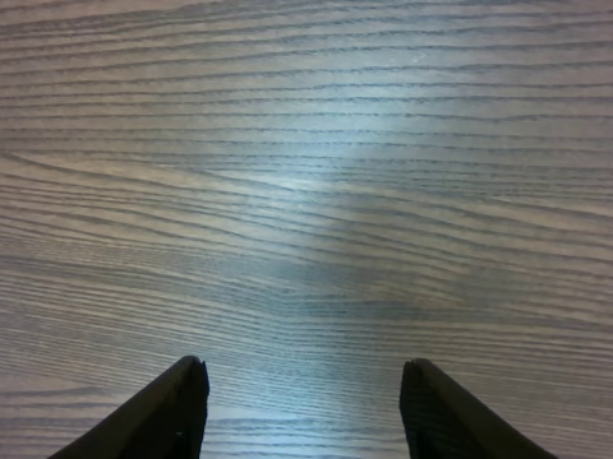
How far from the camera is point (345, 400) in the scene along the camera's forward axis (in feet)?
0.925

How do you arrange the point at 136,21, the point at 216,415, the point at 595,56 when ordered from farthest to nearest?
the point at 216,415
the point at 136,21
the point at 595,56

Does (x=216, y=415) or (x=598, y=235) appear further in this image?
(x=216, y=415)

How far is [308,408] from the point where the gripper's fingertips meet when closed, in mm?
210

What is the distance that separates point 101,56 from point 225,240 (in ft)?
0.468

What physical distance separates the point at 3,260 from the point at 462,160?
12.62 inches

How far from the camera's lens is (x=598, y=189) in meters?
0.247

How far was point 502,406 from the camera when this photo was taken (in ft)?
0.892

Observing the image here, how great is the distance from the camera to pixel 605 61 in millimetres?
237

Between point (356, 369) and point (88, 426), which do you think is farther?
point (88, 426)

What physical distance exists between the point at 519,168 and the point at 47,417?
0.372 m

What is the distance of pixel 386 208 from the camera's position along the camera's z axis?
261 mm

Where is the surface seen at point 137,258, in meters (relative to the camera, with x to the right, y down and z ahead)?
(-0.115, 0.020, 0.281)

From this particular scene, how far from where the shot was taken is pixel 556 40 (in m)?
0.237

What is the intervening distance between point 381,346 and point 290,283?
0.073 meters

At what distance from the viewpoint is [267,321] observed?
0.915ft

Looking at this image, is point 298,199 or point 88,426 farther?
point 88,426

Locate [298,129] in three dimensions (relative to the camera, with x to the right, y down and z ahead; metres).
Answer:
(-0.005, -0.063, 0.259)

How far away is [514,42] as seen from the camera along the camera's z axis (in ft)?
0.787

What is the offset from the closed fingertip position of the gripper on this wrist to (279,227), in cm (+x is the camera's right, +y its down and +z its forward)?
(-1.7, -3.6, 17.4)

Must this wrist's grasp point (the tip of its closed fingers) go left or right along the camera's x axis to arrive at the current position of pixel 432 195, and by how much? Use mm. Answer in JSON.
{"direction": "right", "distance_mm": 79}

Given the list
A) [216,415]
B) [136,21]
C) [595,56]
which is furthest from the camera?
[216,415]

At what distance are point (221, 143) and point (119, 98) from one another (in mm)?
74

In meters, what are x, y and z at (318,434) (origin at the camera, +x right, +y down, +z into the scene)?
(0.008, 0.142, 0.287)

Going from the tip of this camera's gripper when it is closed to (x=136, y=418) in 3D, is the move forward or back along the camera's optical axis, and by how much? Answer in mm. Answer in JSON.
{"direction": "back", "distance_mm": 32}

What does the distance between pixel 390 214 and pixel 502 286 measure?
8.4 cm

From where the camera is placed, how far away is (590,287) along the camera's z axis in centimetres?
25.6
